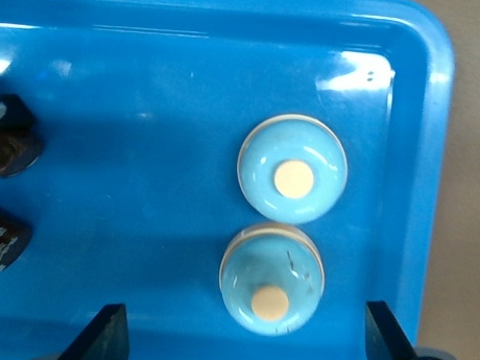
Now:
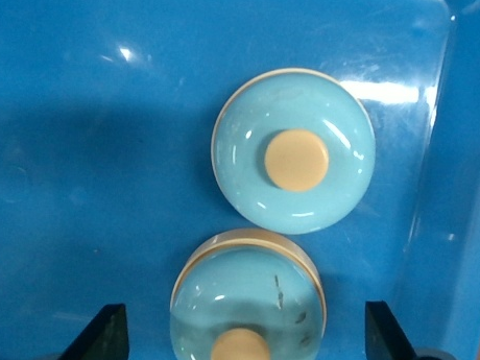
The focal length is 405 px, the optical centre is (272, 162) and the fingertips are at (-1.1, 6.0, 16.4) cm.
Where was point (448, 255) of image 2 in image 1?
[398, 229]
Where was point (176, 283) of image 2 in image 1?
[222, 263]
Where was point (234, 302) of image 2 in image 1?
[261, 270]
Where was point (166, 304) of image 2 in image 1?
[214, 279]
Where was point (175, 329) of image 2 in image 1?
[225, 292]
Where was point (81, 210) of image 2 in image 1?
[151, 220]
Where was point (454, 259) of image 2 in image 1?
[401, 232]
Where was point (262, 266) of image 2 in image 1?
[278, 246]
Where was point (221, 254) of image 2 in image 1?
[250, 240]
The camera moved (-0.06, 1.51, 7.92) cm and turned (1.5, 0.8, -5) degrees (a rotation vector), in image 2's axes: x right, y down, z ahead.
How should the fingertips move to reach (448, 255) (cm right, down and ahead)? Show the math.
Match in image 1: (398, 229)
Lens distortion: small
With the camera's turn undone = (398, 229) rotated by (-1.5, -0.8, 5) degrees = (386, 250)
Parallax in x = 386 − 448 = -62 px
Pixels from centre = 386 − 272 = 114 px
Depth = (focal length × move right − pixels from centre × move ahead) ÷ parallax = (405 × (-0.06) − 114 × 7.92) ÷ (-62) = (-24.3 − 902.88) ÷ (-62) = -927.18 ÷ (-62) = 15.0 cm
Right of the camera = (x − centre x) × depth ÷ focal length = (448 − 272) × 15.0 ÷ 405 = 6.5 cm
Down from the camera = (y − centre y) × depth ÷ focal length = (255 − 162) × 15.0 ÷ 405 = 3.4 cm
From the fingertips = (right, down, depth) − fingertips = (6.5, 3.4, 15.0) − (-1.1, 6.0, 16.4) = (7.6, -2.6, -1.4) cm
Would the fingertips close on that exact spot? no
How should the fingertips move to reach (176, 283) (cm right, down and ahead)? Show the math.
Match in image 1: (222, 263)
Lens distortion: small
With the camera's turn undone = (222, 263) rotated by (-1.5, -0.8, 5) degrees = (207, 269)
Parallax in x = 207 − 176 = 31 px
Pixels from centre = 207 − 272 = -65 px
Depth = (focal length × move right − pixels from centre × move ahead) ÷ parallax = (405 × (-0.06) − (-65) × 7.92) ÷ 31 = (-24.3 − (-514.8)) ÷ 31 = 490.5 ÷ 31 = 15.8 cm
Right of the camera = (x − centre x) × depth ÷ focal length = (176 − 272) × 15.8 ÷ 405 = -3.7 cm
Down from the camera = (y − centre y) × depth ÷ focal length = (283 − 162) × 15.8 ÷ 405 = 4.7 cm
From the fingertips = (right, down, depth) − fingertips = (-3.7, 4.7, 15.8) − (-1.1, 6.0, 16.4) = (-2.6, -1.3, -0.6) cm
Would the fingertips close on that exact spot? maybe
